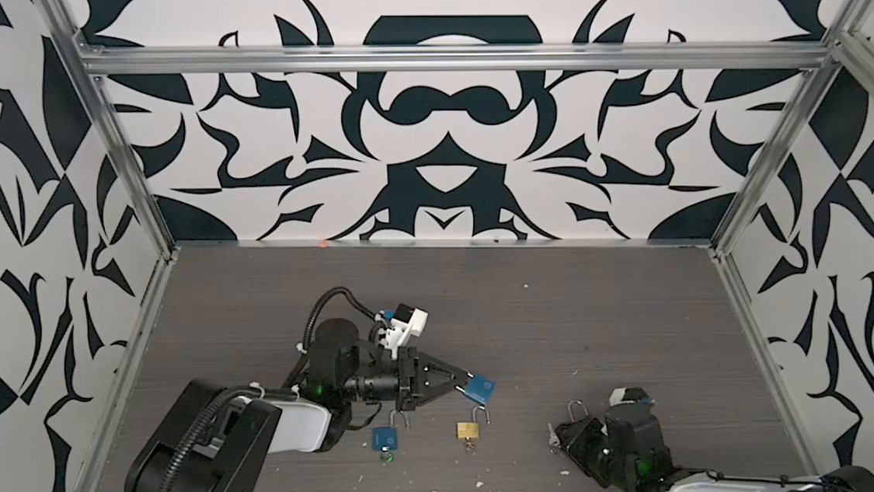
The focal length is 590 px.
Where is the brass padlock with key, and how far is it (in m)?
(468, 434), 0.965 m
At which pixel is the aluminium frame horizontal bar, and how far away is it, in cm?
(795, 57), 96.5 cm
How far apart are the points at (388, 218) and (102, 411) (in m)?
0.65
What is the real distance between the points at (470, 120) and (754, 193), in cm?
58.7
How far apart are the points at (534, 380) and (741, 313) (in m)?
0.48
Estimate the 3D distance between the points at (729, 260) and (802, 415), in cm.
37.9
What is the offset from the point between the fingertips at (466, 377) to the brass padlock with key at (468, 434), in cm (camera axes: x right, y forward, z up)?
1.3, 12.3, -10.8
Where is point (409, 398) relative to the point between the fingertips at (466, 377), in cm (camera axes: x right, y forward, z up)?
-8.1, -2.3, -2.6
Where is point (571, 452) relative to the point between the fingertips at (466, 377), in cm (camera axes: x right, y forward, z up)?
15.0, 0.0, -10.8
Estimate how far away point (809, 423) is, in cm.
103.4
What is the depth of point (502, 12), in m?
0.93
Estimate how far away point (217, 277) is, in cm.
124.1
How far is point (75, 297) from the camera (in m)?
0.98
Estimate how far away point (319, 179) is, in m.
1.17
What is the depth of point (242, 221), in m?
1.24
